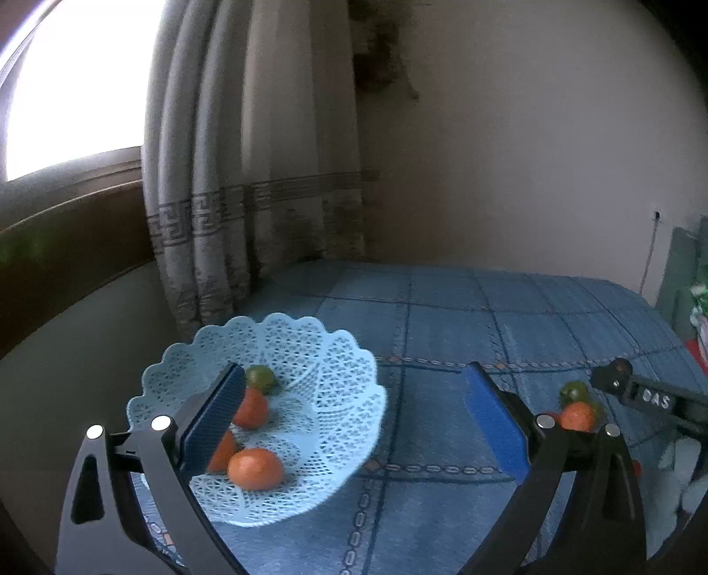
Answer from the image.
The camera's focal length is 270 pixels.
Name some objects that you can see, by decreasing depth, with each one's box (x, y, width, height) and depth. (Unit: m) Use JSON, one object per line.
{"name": "grey curtain", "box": [142, 0, 221, 338], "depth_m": 0.399}
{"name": "green fruit", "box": [246, 365, 30, 30], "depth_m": 0.241}
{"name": "orange fruit", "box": [232, 387, 37, 43], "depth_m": 0.196}
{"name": "orange fruit", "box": [207, 431, 32, 42], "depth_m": 0.169}
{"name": "orange fruit", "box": [227, 448, 57, 42], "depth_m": 0.146}

